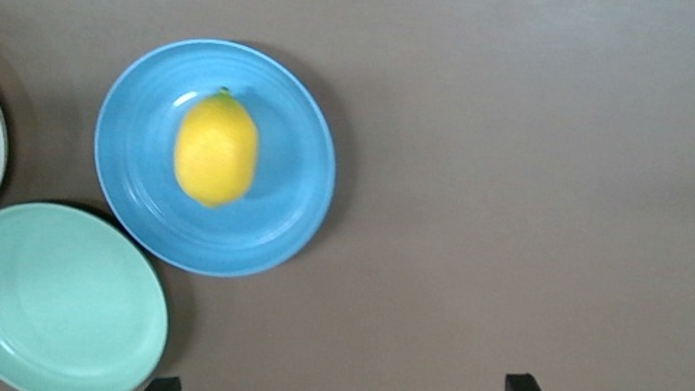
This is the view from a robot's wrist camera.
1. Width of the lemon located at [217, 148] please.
About 6.1 cm across.
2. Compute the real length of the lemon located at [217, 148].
close to 8.7 cm
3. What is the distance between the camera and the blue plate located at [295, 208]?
That's 45.7 cm.
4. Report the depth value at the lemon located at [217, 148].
It's 40.2 cm away.
